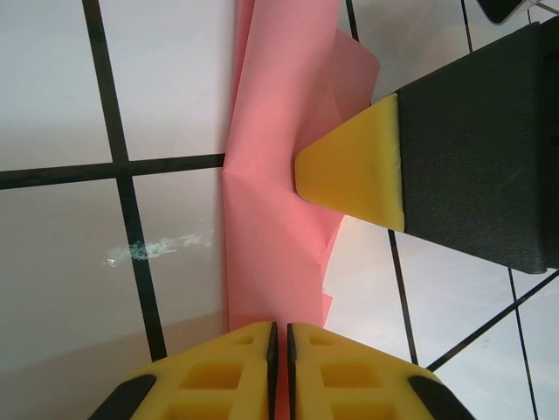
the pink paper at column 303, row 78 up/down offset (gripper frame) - Up by 61 mm
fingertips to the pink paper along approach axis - 59 mm
